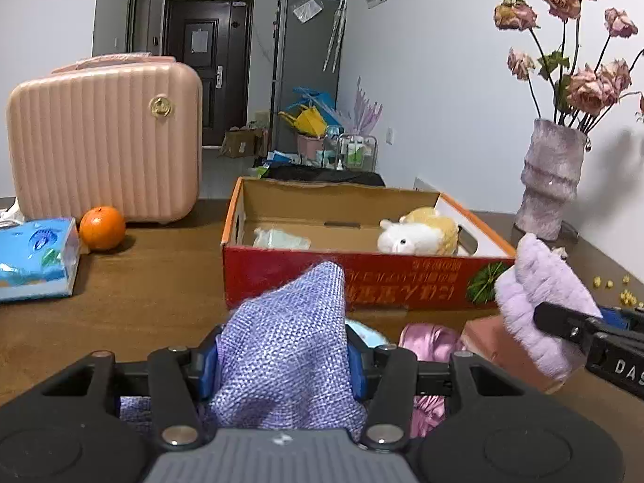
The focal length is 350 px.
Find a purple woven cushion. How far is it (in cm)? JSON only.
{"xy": [281, 346], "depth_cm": 11.6}
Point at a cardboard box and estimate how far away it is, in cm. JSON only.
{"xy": [338, 215], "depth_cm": 53.9}
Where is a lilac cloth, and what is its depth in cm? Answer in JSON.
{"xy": [539, 277], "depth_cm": 19.0}
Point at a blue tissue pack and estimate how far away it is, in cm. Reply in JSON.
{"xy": [29, 260], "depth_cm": 29.7}
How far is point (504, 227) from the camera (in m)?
0.620
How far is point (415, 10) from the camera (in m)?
1.390
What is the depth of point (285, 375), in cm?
11.0
